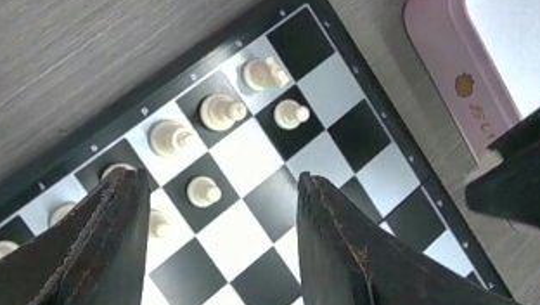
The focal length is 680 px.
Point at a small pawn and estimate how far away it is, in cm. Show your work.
Pixel: (220, 110)
Edges: (199, 112), (246, 112)
Size in pixels = 246 − 199 = 47 px
Actual size ≈ 2.4 cm
Depth = focal length × actual size ÷ size in pixels = 680 × 2.4 ÷ 47 = 34.7 cm
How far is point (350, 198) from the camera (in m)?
0.39
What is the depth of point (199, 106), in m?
0.35
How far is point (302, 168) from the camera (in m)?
0.38
